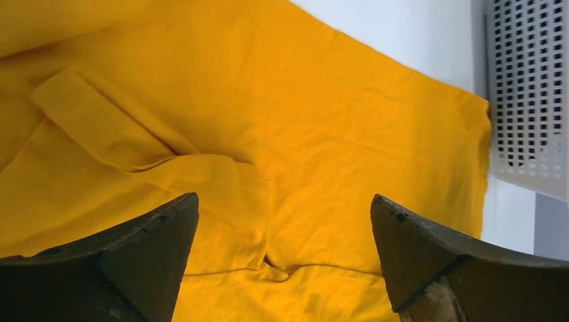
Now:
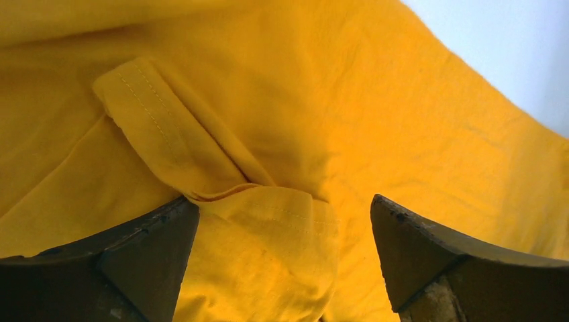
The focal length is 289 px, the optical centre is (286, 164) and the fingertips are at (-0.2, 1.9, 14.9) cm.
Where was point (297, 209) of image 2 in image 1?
[223, 170]
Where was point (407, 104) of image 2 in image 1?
[307, 77]
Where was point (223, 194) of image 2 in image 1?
[154, 165]
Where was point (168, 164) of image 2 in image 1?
[104, 148]
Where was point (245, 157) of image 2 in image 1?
[171, 136]
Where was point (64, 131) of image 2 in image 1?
[16, 134]
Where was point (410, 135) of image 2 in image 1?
[316, 101]
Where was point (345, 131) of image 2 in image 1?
[257, 105]
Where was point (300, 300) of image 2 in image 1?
[245, 248]
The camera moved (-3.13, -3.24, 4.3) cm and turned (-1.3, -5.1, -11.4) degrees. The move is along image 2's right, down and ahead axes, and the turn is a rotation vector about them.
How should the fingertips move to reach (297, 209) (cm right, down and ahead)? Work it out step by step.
Same point in image 1: (223, 170)
Lens distortion: small
Corrected for the turn = (223, 170) rotated by (1.3, 5.1, 11.4) degrees = (250, 154)
Shift in y = 154 - 209 = -55 px
Pixels from centre = 154 - 164 = -10 px
Depth = (focal length * move down - pixels from centre * move ahead) / shift = (289 * (-3.24) - (-10) * 4.3) / (-55) = (-936.36 - (-43)) / (-55) = -893.36 / (-55) = 16.2 cm
Right of the camera = (x - centre x) * depth / focal length = (297 - 286) * 16.2 / 289 = 0.6 cm
Down from the camera = (y - centre y) * depth / focal length = (209 - 164) * 16.2 / 289 = 2.5 cm
Offset = (right, down, depth) - fingertips = (0.6, 2.5, 16.2) - (-0.2, 1.9, 14.9) = (0.8, 0.6, 1.3) cm
Is that point where the fingertips would close? maybe
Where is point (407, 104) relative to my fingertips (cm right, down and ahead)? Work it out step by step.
Same point in image 1: (307, 77)
Lens distortion: small
Corrected for the turn = (307, 77) rotated by (1.3, 5.1, 11.4) degrees = (351, 77)
Shift in x = 351 - 407 = -56 px
Pixels from centre = 351 - 286 = 65 px
Depth = (focal length * move right - pixels from centre * move ahead) / shift = (289 * (-3.13) - 65 * 4.3) / (-56) = (-904.57 - 279.5) / (-56) = -1184.07 / (-56) = 21.1 cm
Right of the camera = (x - centre x) * depth / focal length = (407 - 286) * 21.1 / 289 = 8.8 cm
Down from the camera = (y - centre y) * depth / focal length = (104 - 164) * 21.1 / 289 = -4.4 cm
Offset = (right, down, depth) - fingertips = (8.8, -4.4, 21.1) - (-0.2, 1.9, 14.9) = (9.0, -6.3, 6.2) cm
Is that point where the fingertips would close? no
